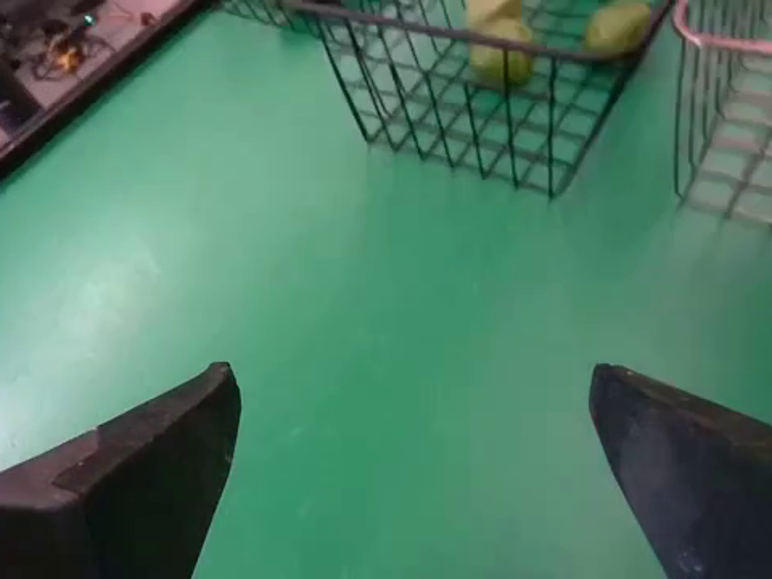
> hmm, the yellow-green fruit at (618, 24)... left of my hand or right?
Right
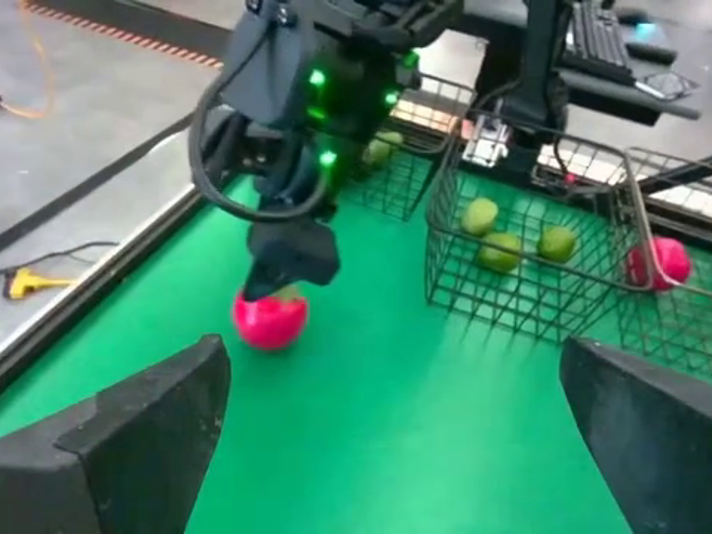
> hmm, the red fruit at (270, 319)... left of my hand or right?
Left
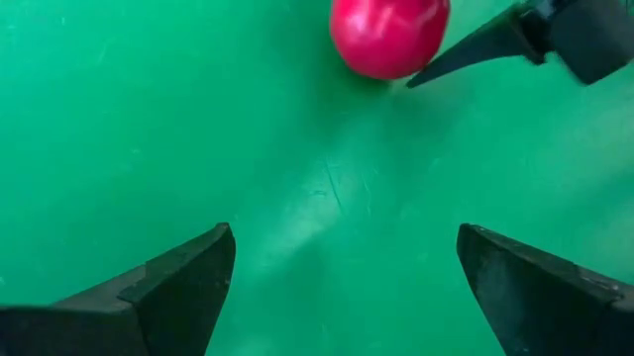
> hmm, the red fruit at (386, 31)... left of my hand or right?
Right
